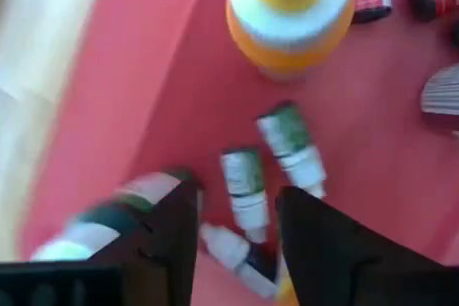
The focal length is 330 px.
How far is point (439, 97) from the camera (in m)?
0.14
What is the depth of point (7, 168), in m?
0.21
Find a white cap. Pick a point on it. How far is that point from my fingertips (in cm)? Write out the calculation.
Where the fingertips would meet: at (241, 195), depth ≈ 11.0 cm
White cap: at (226, 246), depth ≈ 16.7 cm
Forward = object depth − fingertip depth = 16.7 − 11.0 = 5.7 cm
Right of the fingertips ≈ -0.2 cm
Down from the fingertips ≈ 3.6 cm
Distance = √(forward² + right² + down²) = √(5.7² + (-0.2)² + 3.6²) = 6.7 cm
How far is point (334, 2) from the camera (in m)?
0.07
